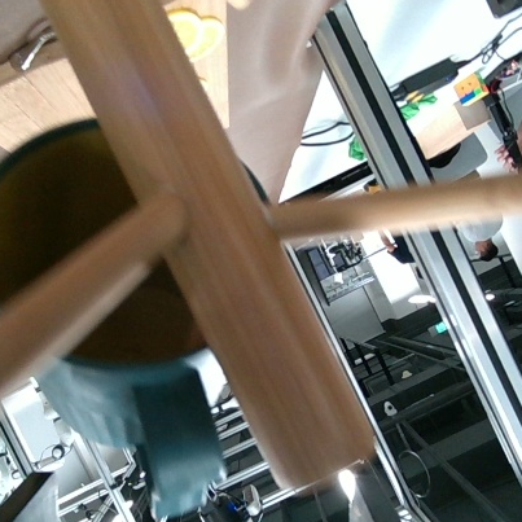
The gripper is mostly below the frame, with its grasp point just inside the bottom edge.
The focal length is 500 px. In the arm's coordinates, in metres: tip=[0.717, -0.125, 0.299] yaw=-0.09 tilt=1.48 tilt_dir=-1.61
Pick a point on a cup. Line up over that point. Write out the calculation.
Cup: pixel (65, 205)
Where the gripper would land: (74, 249)
Offset right in the picture ≈ 0.005 m
Offset up in the picture ≈ 0.008 m
Picture right, in the arm's axes = (cos(yaw), sin(yaw)) = (cos(-0.09), sin(-0.09)) = (0.996, -0.090)
Picture up, in the arm's axes = (-sin(yaw), cos(yaw)) = (0.090, 0.996)
Move = offset right · picture right + offset up · picture up = 0.005 · (0.996, -0.090) + 0.008 · (0.090, 0.996) = (0.006, 0.008) m
Goal = tip + move = (0.717, -0.125) + (0.006, 0.008) = (0.723, -0.117) m
Length of the move = √(0.006² + 0.008²) = 0.010 m
Lined up to begin with (within 0.02 m)? 0.010 < 0.02, so yes
